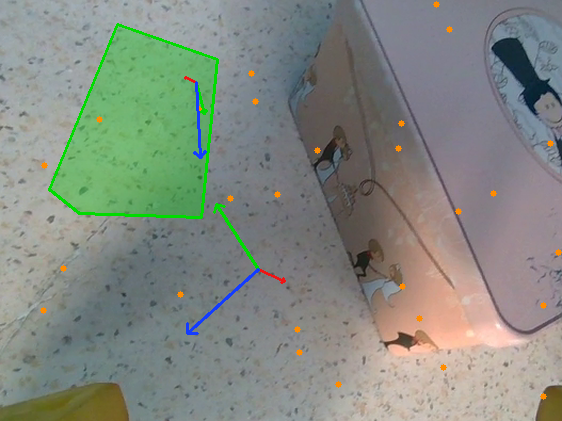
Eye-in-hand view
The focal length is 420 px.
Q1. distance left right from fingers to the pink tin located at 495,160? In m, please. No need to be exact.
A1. 0.07 m to the right

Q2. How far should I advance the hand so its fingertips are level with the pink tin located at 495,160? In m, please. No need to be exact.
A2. 0.12 m

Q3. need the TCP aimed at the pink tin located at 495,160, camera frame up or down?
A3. up

